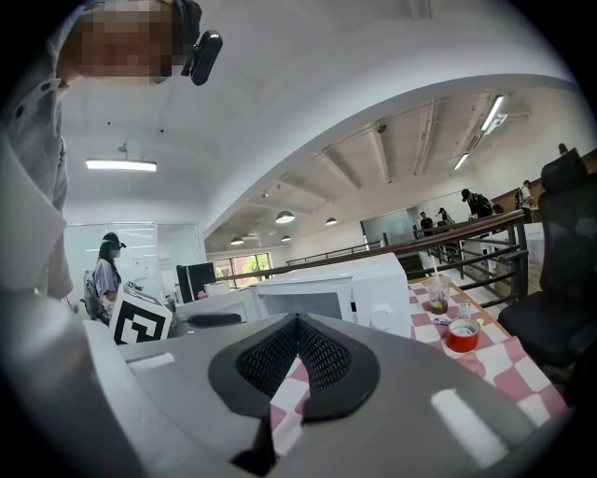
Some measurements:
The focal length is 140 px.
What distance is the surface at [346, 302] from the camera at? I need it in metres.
0.28
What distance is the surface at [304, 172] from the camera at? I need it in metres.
4.18
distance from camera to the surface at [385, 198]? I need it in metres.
4.93
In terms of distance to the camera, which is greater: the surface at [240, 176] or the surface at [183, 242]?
surface at [183, 242]
